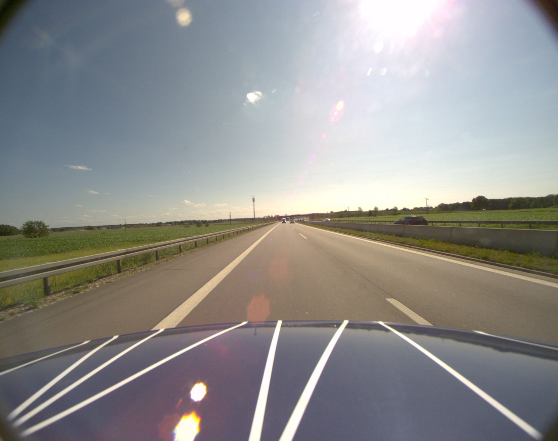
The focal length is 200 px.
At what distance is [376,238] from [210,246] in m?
11.9

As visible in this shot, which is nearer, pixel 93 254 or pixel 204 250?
pixel 204 250

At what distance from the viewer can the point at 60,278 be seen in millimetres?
4555

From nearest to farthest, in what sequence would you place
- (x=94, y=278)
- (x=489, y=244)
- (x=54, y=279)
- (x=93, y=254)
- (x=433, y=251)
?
(x=54, y=279) < (x=489, y=244) < (x=433, y=251) < (x=94, y=278) < (x=93, y=254)

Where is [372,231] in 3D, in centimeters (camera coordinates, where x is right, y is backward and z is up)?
(801, -1706, -79)

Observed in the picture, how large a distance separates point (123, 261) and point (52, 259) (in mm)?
31423

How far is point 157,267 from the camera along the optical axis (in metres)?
7.66

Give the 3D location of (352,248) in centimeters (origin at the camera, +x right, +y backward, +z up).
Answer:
(403, -1084, -141)

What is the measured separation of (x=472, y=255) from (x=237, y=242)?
524 inches

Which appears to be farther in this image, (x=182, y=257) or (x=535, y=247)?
(x=182, y=257)

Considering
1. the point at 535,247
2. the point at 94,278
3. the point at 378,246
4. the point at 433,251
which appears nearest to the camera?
the point at 535,247

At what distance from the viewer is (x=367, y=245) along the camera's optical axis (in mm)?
11754

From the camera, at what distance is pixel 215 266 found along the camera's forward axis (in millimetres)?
7471

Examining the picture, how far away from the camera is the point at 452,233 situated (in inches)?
360

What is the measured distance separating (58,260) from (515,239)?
139ft

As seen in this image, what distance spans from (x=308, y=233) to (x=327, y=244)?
906 cm

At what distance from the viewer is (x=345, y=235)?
19.2 metres

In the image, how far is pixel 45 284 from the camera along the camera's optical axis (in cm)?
427

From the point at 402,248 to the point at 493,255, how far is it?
3673mm

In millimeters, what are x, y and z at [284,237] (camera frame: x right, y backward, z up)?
(370, -18043, -1382)

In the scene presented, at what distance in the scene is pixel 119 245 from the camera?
128 feet

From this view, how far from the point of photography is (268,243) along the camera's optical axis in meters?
14.0

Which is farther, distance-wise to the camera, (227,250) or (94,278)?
(94,278)
